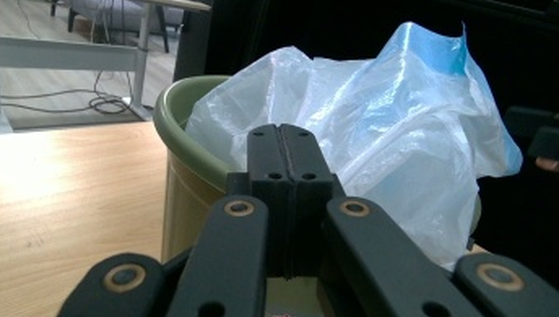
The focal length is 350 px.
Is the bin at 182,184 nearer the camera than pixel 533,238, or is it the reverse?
That's the bin at 182,184.
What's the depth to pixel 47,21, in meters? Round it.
About 3.36 meters from the camera.
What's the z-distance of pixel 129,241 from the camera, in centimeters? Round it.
It's about 37 centimeters away.
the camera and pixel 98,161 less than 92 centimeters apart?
Yep.
